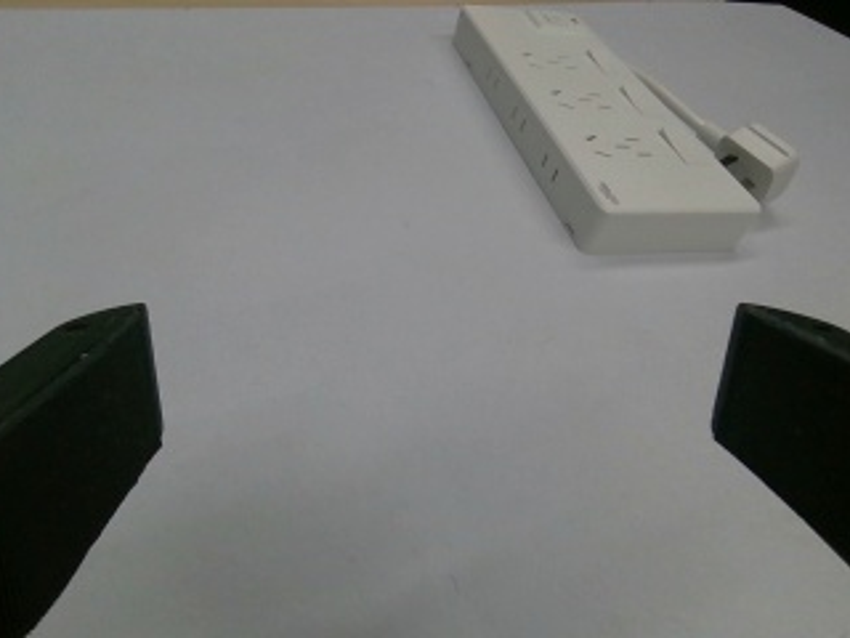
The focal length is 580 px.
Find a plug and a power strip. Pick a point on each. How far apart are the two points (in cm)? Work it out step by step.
Plug: pixel (755, 155), depth: about 28.4 cm
Power strip: pixel (644, 192), depth: about 25.3 cm
Offset in the image plane: about 7.3 cm
Depth offset = 28.4 - 25.3 = 3.1 cm
Total distance = sqrt(offset in the image plane^2 + depth offset^2) = sqrt(7.3^2 + 3.1^2) = 7.9 cm
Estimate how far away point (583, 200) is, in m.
0.25
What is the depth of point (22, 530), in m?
0.06
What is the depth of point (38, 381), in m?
0.07
